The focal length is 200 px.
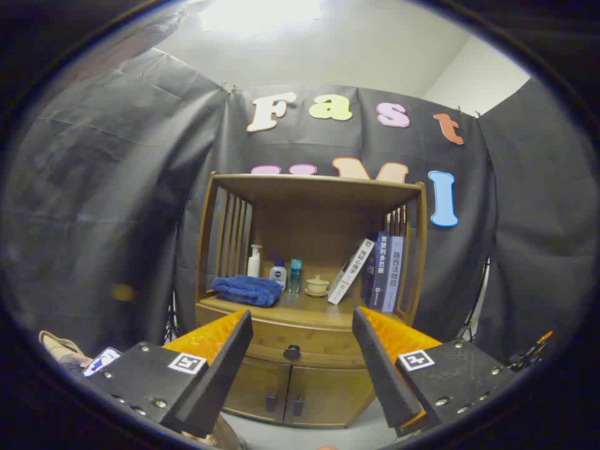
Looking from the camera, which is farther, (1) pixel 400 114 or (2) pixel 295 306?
(1) pixel 400 114

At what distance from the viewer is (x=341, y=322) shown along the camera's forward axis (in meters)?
0.431

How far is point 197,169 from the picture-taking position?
0.912 m

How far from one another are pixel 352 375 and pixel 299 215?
2.185ft

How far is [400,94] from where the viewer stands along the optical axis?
0.958 meters

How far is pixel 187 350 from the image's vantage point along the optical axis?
0.233ft

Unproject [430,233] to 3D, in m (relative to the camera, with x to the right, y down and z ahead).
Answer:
(0.587, 0.037, 0.785)

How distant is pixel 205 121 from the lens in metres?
0.943

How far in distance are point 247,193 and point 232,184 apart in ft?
0.299

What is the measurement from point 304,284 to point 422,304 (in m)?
0.567

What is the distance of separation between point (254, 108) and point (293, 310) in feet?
4.119

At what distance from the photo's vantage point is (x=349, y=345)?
0.377 metres

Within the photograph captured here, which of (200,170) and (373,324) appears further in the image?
(200,170)

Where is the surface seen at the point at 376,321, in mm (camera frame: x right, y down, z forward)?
(50, 72, 113)

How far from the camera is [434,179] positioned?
0.829 meters

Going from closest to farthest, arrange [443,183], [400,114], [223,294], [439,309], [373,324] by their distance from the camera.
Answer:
1. [373,324]
2. [223,294]
3. [439,309]
4. [443,183]
5. [400,114]

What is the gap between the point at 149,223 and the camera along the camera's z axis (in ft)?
2.147

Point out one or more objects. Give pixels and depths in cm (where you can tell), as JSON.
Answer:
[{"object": "cabinet", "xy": [309, 262], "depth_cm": 78.0}, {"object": "bright ceiling light", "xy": [259, 15]}]
